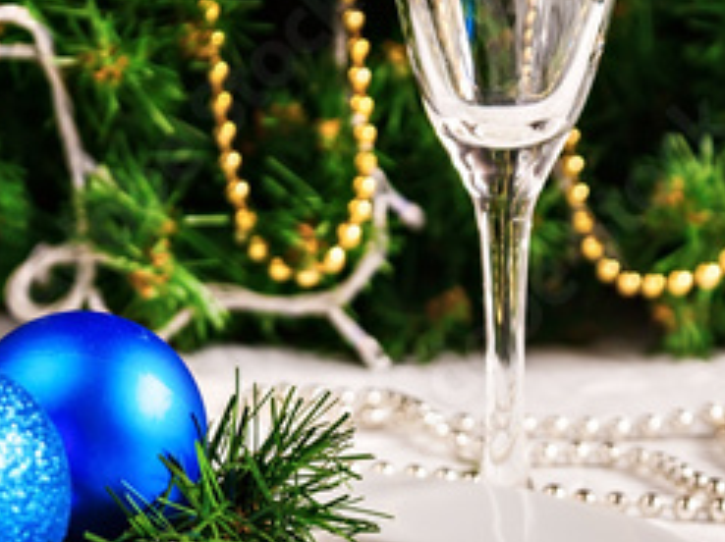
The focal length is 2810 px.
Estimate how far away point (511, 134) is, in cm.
67.3
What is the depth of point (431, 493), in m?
0.668
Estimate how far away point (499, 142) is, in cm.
67.6
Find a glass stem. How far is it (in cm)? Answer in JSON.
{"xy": [505, 301], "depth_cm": 69.0}
